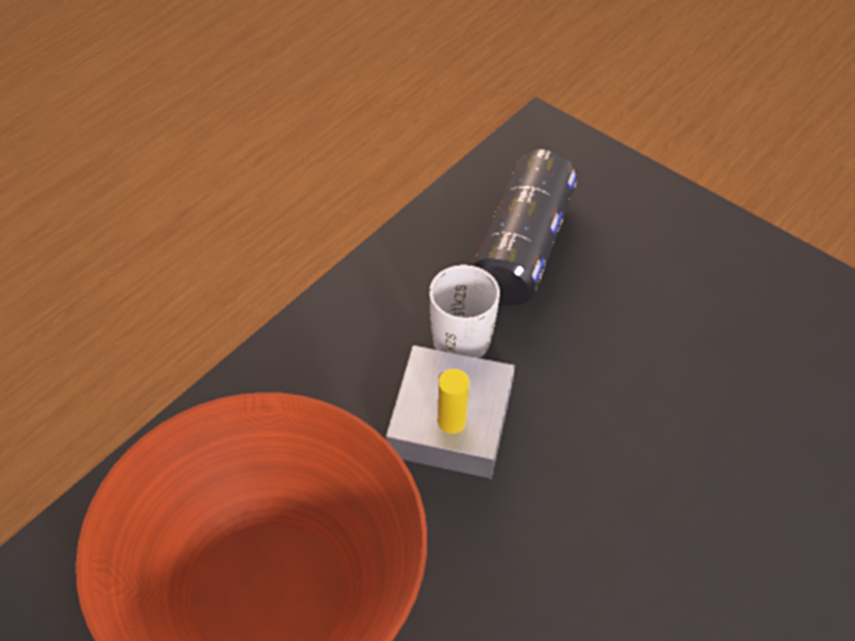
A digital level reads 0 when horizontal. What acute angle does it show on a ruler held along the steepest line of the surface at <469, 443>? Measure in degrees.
0
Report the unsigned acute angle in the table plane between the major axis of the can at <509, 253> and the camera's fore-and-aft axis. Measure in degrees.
19
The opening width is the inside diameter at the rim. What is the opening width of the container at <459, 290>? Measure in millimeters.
48
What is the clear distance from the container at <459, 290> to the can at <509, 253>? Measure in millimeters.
16
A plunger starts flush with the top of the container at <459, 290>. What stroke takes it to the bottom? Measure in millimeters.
56
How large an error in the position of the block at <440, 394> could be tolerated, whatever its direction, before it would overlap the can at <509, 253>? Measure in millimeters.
69
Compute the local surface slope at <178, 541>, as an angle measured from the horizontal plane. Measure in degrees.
54
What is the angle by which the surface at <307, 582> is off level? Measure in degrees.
0
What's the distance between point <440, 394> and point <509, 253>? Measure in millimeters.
150
